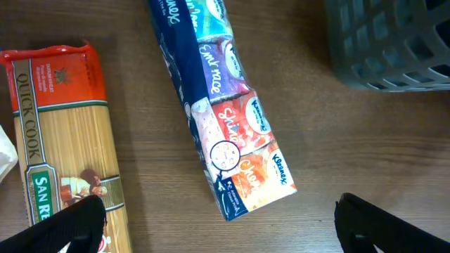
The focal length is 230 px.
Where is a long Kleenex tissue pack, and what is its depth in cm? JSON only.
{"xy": [246, 169], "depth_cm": 20.5}
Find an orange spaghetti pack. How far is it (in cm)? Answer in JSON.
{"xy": [67, 158], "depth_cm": 21.2}
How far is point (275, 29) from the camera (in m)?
0.285
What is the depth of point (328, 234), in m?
0.274
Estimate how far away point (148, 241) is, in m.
0.245
